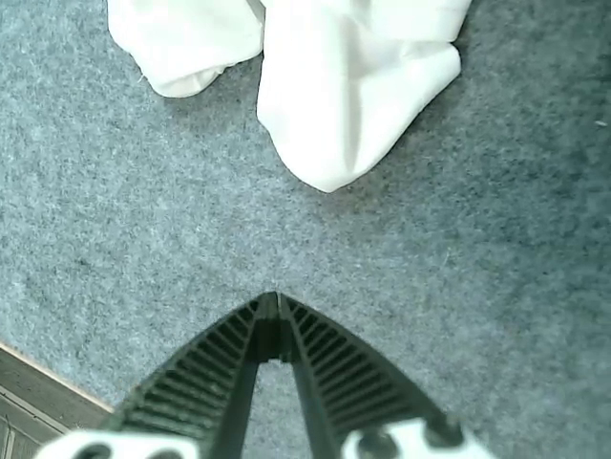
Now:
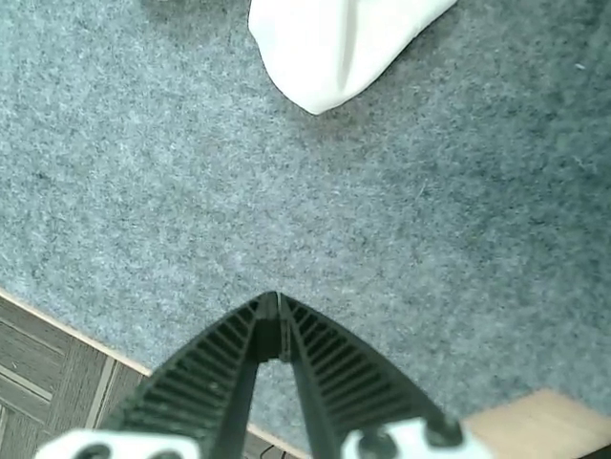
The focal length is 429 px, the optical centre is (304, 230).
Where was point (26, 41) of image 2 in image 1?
[67, 143]
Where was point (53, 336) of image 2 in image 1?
hidden
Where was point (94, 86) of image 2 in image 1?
[126, 178]
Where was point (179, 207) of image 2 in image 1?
[207, 287]
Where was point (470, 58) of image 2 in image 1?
[481, 125]
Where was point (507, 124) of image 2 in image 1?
[529, 188]
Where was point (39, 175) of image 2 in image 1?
[81, 262]
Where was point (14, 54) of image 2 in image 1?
[58, 155]
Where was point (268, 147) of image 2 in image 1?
[287, 225]
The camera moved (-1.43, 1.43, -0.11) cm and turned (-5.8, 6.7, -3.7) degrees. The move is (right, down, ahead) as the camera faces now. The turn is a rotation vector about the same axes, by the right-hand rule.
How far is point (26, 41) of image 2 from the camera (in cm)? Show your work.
In image 1: (67, 143)
Lens distortion: small
Without the rotation = (67, 143) rotated by (5.8, -6.7, 3.7) degrees = (-3, 69)
Shift in x = -3 - 26 = -29 px
Pixels from centre = -3 - 304 = -307 px
Depth = (focal length · move right - pixels from centre · move ahead) / shift = (429 · (-1.43) - (-307) · (-0.11)) / (-29) = (-613.47 - 33.77) / (-29) = -647.24 / (-29) = 22.3 cm
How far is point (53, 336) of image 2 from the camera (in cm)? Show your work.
In image 1: hidden, so can't triangulate
Estimated depth ≈ 112.7 cm
